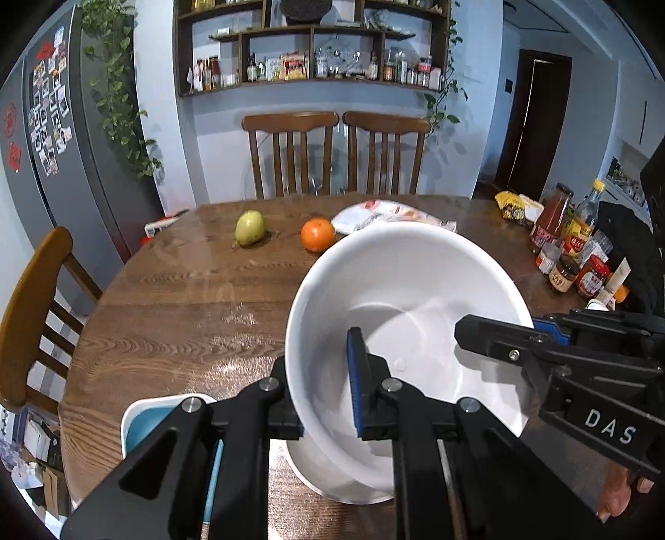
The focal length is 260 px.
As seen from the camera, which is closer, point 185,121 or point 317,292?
point 317,292

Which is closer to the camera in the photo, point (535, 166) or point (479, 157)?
point (479, 157)

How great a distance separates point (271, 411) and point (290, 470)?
208 millimetres

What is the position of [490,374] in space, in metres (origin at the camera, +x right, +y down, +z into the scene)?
(0.085, 0.056, 0.111)

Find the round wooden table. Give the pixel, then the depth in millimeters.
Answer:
(187,299), 362 millimeters

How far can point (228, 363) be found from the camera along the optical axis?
0.952ft

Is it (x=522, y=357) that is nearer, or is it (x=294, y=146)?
(x=522, y=357)

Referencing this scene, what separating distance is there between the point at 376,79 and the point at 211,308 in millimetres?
1172

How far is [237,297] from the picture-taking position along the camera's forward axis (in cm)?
37.3

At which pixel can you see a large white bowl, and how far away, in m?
(415, 299), 0.141 m

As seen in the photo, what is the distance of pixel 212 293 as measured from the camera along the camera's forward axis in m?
0.376

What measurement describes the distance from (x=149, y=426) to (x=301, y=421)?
26.8 centimetres

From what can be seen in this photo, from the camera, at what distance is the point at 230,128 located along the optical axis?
1.137 m

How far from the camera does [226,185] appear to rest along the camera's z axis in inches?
53.74

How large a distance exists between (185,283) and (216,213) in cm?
23.6

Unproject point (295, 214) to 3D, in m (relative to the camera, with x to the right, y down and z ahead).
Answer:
(-0.086, -0.128, 0.553)

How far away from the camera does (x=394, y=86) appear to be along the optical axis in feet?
3.453

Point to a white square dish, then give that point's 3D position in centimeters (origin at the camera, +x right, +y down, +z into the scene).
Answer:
(145, 420), at (-21.4, 16.9, 19.3)

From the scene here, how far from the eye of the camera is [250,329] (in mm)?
332

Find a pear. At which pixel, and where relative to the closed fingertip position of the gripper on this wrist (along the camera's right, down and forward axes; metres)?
(249, 227), offset (-0.152, -0.114, 0.307)

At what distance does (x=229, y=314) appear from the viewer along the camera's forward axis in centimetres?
34.8
